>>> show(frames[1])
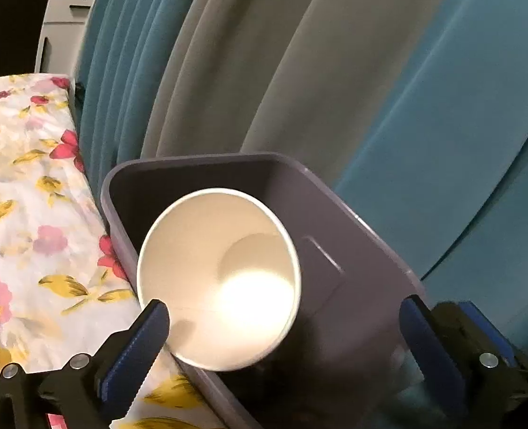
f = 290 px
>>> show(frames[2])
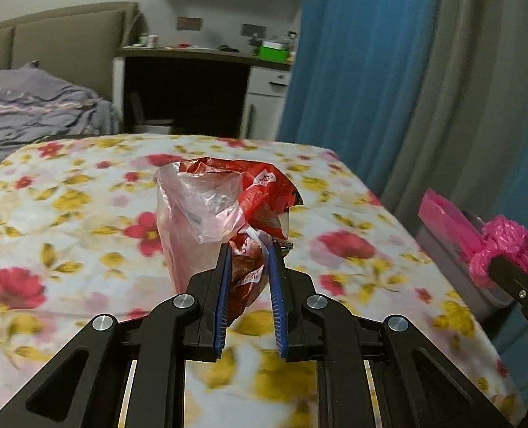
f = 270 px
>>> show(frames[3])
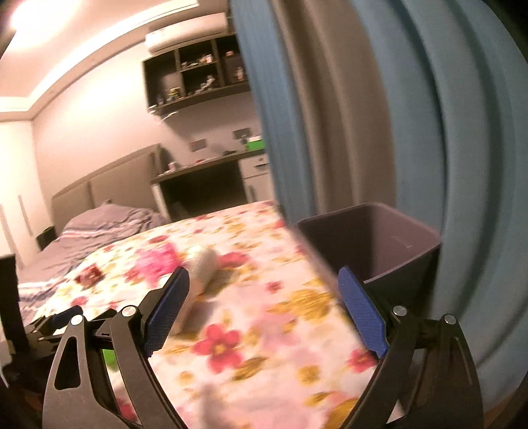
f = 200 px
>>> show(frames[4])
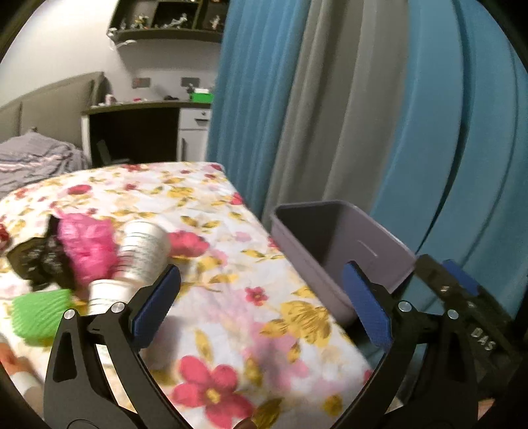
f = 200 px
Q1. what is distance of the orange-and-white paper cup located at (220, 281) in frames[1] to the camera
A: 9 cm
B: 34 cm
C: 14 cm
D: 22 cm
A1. C

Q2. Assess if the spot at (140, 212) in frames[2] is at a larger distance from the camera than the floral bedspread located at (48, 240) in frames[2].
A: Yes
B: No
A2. A

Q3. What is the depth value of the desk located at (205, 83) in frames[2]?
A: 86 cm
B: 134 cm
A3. B

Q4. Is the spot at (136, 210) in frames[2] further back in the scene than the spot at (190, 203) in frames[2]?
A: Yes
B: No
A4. A

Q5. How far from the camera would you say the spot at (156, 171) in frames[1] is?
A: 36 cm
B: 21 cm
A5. B

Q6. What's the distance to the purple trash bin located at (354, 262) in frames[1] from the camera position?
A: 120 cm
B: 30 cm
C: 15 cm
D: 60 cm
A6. B

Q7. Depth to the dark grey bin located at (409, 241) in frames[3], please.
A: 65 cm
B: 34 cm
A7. B

